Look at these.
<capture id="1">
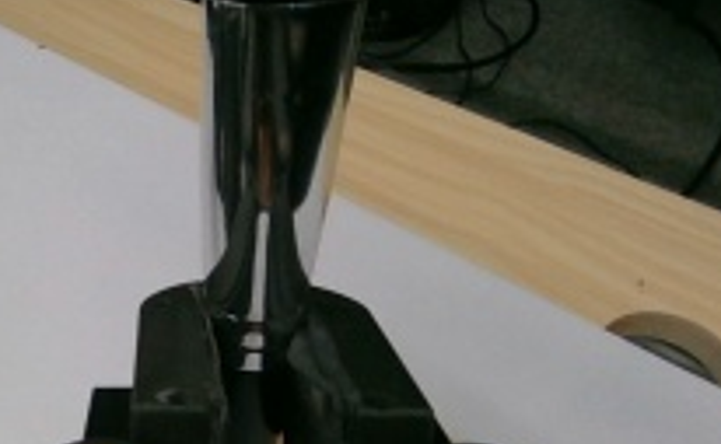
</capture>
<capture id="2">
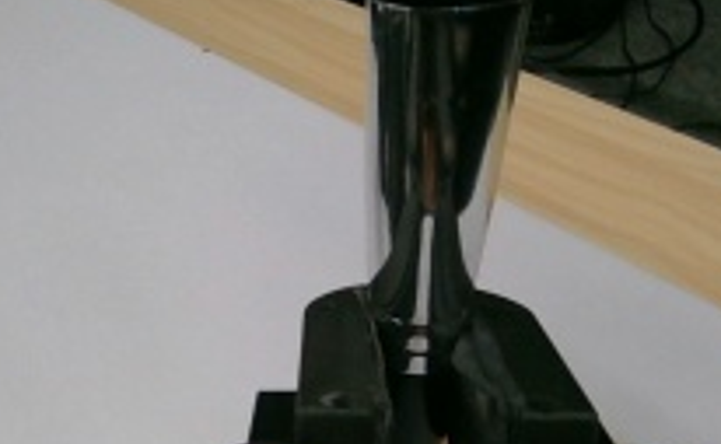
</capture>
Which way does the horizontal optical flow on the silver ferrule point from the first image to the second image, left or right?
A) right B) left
A) right
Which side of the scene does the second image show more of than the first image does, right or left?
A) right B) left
B) left
